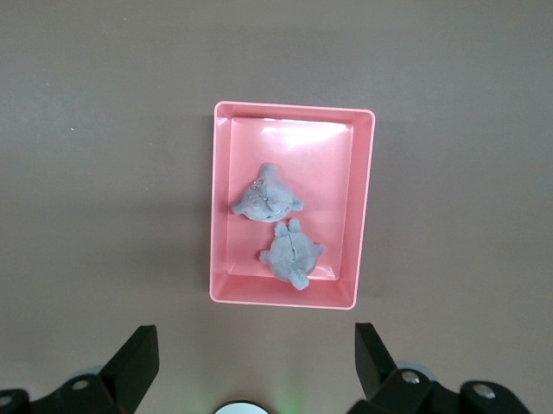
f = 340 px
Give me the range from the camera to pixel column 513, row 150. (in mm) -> 597 mm
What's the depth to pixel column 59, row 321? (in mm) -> 669 mm
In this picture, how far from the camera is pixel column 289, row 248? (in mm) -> 570 mm
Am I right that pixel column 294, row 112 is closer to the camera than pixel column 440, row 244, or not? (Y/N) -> Y
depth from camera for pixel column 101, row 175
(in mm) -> 616 mm
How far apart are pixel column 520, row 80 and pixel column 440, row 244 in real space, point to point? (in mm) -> 318 mm
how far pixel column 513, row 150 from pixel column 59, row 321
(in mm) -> 932 mm
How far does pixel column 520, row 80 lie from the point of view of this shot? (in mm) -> 576 mm
